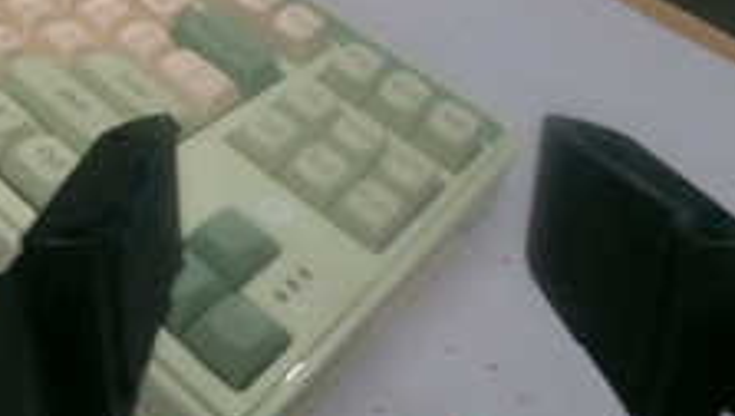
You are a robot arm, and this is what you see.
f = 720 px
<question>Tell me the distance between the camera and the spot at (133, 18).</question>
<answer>~23.1 cm</answer>
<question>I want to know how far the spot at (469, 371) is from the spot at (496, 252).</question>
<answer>~5.3 cm</answer>
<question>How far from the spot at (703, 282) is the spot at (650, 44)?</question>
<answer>~37.8 cm</answer>
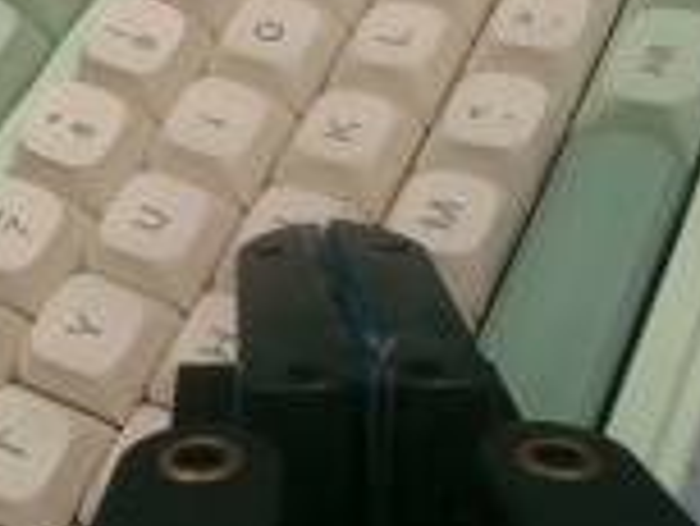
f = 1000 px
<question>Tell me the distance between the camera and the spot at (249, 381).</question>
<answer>~8.5 cm</answer>
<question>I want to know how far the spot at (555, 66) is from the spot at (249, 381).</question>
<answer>~8.4 cm</answer>
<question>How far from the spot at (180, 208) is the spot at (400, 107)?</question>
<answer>~3.5 cm</answer>
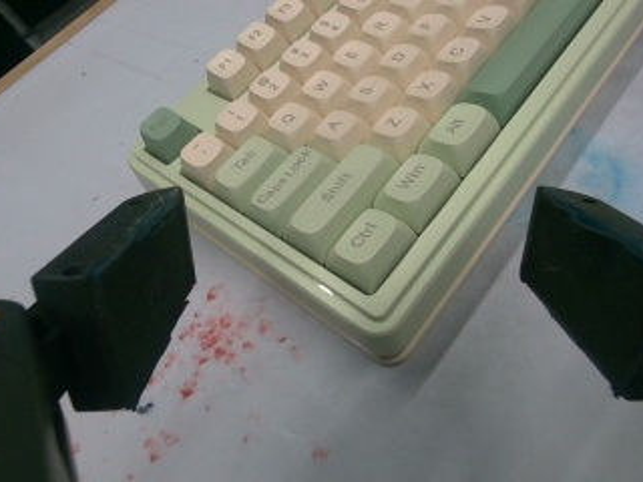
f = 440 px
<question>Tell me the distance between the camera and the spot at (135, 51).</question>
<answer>~31.4 cm</answer>
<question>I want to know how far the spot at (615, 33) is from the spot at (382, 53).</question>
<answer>~8.1 cm</answer>
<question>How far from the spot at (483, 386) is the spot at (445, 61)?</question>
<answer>~10.8 cm</answer>
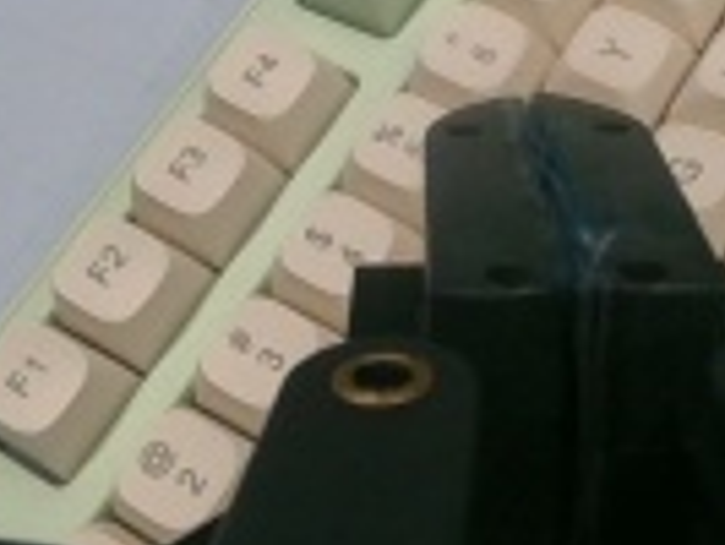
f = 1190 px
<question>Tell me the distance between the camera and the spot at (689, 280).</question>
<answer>~8.4 cm</answer>
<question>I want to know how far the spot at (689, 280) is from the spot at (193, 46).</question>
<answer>~17.9 cm</answer>
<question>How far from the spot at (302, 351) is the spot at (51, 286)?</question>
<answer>~3.9 cm</answer>
